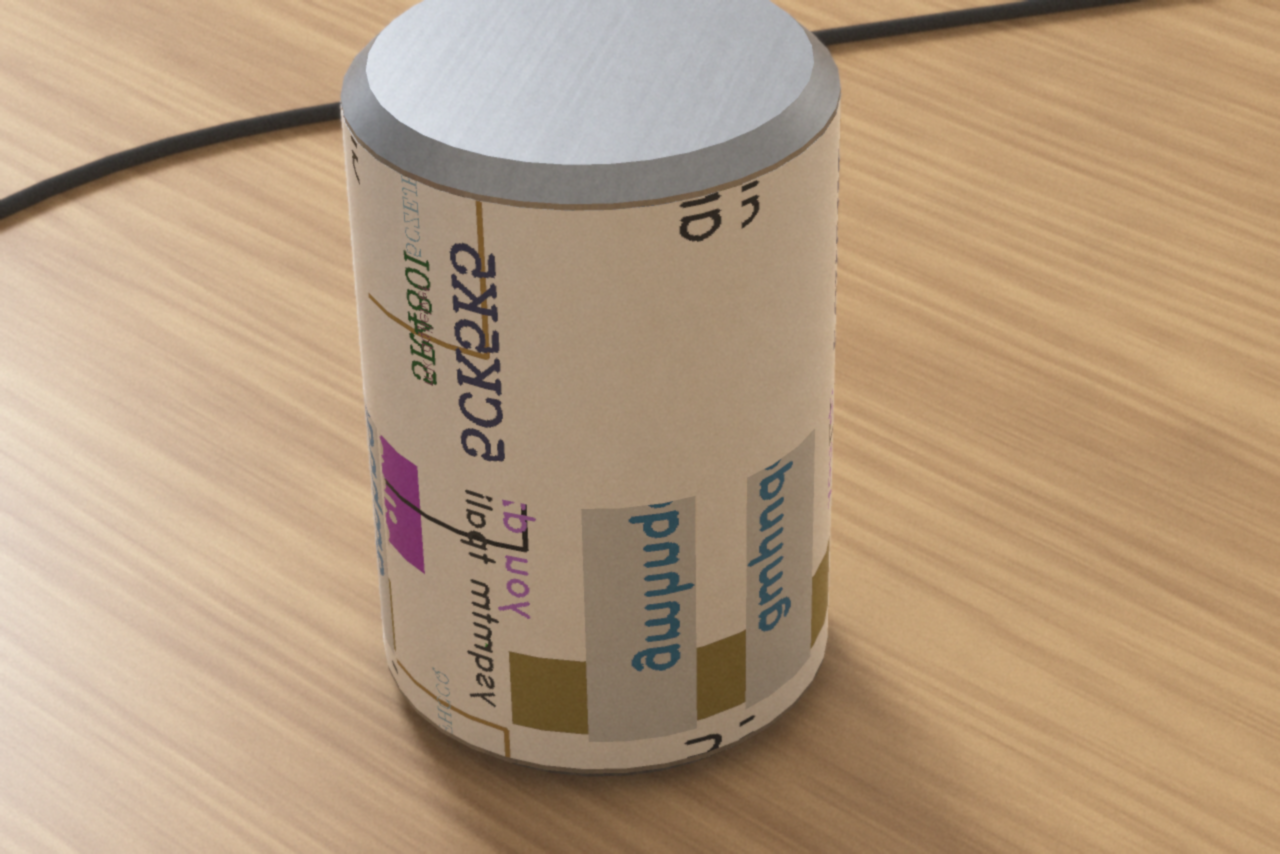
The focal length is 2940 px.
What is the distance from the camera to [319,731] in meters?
0.477

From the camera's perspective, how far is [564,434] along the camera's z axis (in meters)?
0.426

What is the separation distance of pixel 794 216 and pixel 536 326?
41 millimetres

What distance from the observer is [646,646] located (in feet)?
1.470

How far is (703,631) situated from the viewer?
0.450 metres

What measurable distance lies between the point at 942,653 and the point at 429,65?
0.136 meters

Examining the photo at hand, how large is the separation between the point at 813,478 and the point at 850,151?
198mm

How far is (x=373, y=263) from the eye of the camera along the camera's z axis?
432 millimetres

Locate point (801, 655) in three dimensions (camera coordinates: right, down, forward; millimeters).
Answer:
(26, 37, 471)

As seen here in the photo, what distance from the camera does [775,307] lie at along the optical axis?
16.81 inches

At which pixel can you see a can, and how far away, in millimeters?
(598,368), 420 millimeters

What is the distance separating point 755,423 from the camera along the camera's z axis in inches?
17.13

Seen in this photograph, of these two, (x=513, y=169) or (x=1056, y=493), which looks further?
(x=1056, y=493)

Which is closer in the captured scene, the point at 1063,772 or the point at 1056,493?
the point at 1063,772

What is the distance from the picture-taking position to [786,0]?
2.309 feet

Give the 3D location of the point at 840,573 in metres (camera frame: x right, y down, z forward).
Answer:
(0.035, 0.025, 0.511)

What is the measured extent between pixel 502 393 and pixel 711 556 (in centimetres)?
4.3
